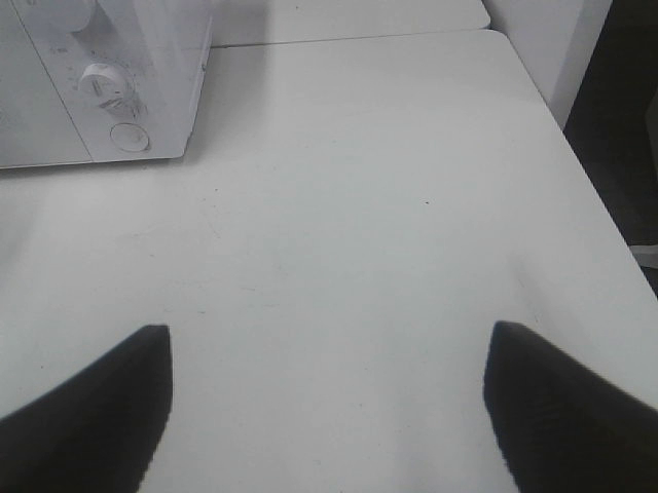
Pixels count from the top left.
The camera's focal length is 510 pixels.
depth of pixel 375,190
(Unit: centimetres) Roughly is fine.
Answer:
51 cm.
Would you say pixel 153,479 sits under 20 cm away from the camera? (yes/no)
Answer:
no
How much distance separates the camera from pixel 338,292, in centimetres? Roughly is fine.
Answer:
Roughly 43 cm from the viewpoint.
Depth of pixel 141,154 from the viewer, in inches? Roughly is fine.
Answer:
The depth is 21 in.
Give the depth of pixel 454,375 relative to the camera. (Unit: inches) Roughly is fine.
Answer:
Roughly 15 in.
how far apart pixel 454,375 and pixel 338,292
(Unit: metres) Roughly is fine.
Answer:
I'd say 0.11 m.
